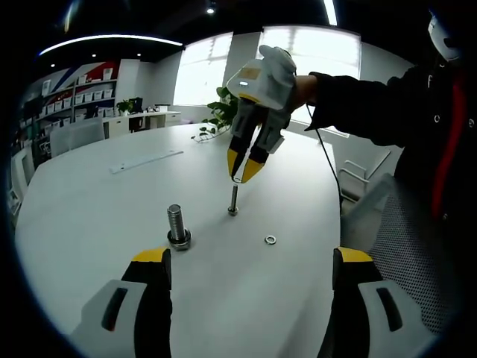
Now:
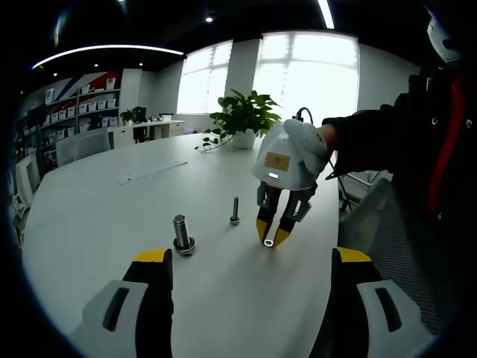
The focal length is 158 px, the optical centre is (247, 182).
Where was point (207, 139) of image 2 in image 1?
[204, 129]
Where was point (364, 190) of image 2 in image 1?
[362, 188]
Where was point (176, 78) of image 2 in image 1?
[174, 69]
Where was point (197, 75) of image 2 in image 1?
[195, 66]
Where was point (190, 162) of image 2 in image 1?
[186, 152]
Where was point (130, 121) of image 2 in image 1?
[126, 112]
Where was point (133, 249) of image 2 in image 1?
[123, 242]
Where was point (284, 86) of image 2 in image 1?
hidden
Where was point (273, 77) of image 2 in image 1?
hidden
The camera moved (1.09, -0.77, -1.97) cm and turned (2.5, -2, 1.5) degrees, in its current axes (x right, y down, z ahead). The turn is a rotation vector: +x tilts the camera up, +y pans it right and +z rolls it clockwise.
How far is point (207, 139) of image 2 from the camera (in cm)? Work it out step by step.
Same point in image 1: (204, 129)
Lens distortion: small
Corrected for the turn = (204, 129) rotated by (-2.5, 2, -1.5) degrees = (209, 138)
Parallax in x = 209 - 207 = 2 px, too small to triangulate
Depth ≈ 80.1 cm
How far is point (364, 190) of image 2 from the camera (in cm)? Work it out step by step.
Same point in image 1: (362, 188)
Lens distortion: too large to triangulate
Depth ≈ 113.7 cm
